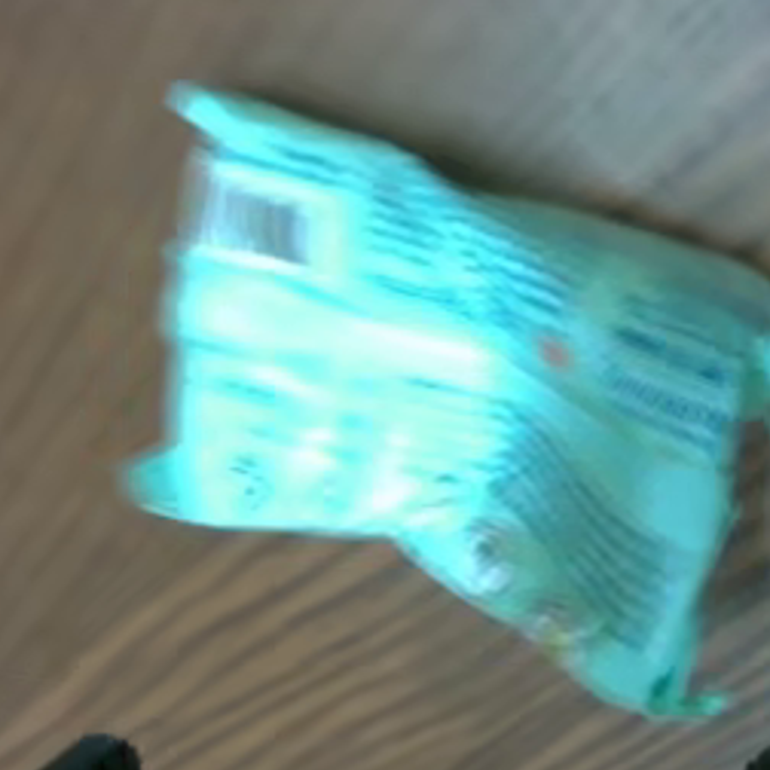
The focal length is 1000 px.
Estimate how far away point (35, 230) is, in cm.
21.1
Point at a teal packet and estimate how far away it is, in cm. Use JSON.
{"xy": [481, 371], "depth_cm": 15.2}
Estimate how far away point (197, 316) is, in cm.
17.6
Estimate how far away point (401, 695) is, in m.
0.219
